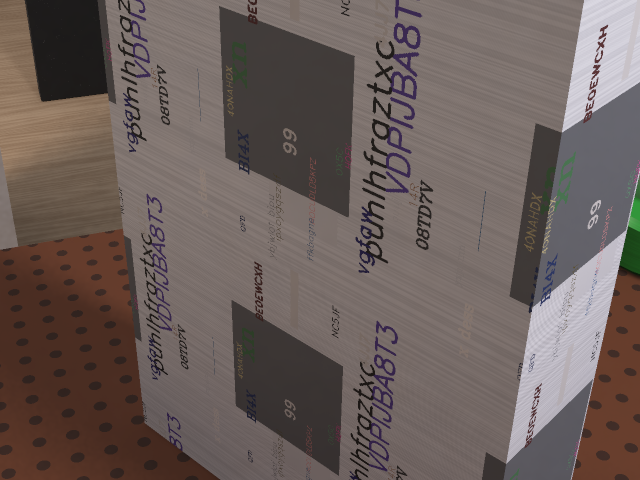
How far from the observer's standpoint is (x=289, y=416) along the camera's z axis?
15.25 inches

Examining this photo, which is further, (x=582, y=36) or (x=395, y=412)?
(x=395, y=412)

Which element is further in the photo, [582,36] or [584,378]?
[584,378]

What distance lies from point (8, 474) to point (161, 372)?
84 mm

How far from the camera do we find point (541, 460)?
339mm

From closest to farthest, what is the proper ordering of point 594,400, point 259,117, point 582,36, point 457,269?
point 582,36
point 457,269
point 259,117
point 594,400

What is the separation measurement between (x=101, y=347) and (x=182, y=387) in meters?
0.102

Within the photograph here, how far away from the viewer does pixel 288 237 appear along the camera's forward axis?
34.1cm

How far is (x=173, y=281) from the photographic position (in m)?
0.405

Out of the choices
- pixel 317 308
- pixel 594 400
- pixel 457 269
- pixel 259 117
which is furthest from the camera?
pixel 594 400

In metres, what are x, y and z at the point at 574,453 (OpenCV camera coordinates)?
(0.093, 0.078, 0.365)

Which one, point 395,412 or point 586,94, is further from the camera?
point 395,412

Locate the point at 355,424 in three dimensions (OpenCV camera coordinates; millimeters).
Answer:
(13, 66, 360)

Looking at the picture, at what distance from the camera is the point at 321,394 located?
0.366 metres

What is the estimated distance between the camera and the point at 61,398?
491mm

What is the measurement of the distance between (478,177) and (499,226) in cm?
1.5

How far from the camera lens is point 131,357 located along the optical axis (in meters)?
0.517

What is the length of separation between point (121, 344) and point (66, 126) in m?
1.840

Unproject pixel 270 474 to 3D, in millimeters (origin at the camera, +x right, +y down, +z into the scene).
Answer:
(-20, 97, 415)

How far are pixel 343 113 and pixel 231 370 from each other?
0.472 feet

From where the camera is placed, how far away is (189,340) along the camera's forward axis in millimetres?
416

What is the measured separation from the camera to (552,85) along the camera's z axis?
245 millimetres

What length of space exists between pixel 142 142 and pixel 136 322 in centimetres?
9.7
